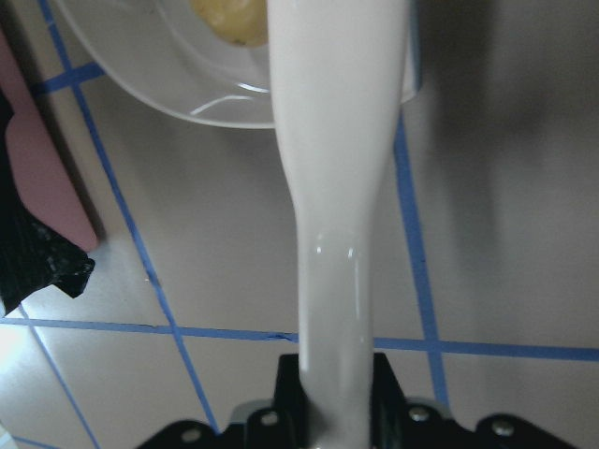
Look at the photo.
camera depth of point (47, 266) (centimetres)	33
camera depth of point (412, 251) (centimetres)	27
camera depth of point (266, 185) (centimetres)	29
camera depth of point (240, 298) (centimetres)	35
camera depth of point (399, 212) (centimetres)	26
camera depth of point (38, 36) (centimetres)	32
